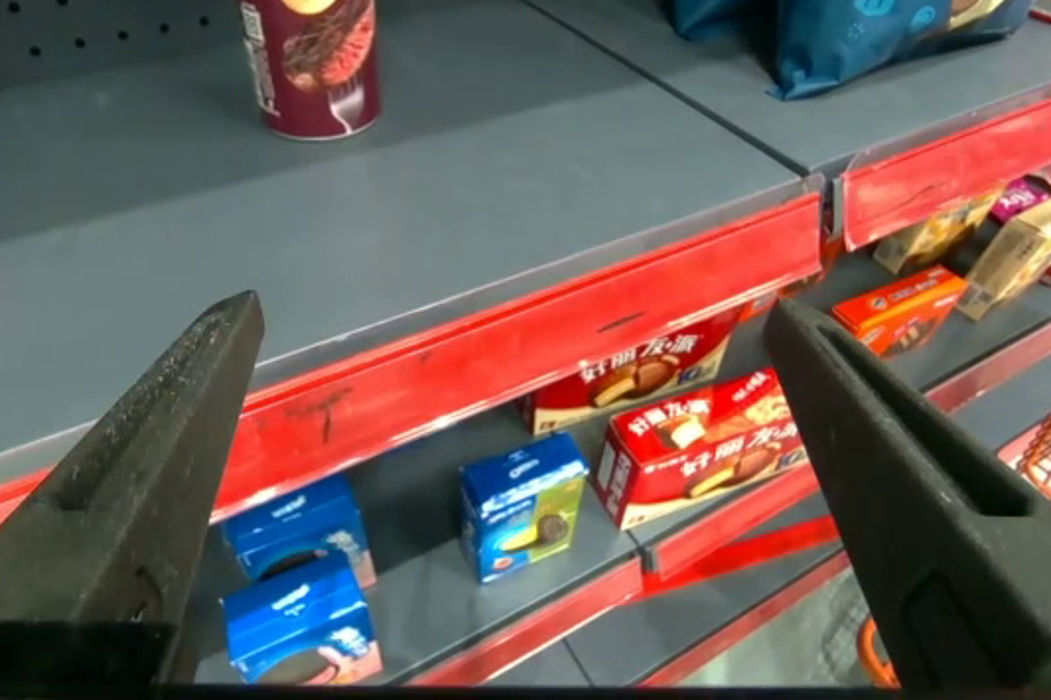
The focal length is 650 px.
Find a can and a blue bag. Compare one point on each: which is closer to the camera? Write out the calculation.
Can: pixel (308, 26), depth ≈ 27.5 cm
Blue bag: pixel (850, 30), depth ≈ 32.7 cm
Compare the depths: 27.5 < 32.7
Answer: can
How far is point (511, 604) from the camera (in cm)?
56.0
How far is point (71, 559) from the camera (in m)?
0.070
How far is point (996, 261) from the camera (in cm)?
75.2
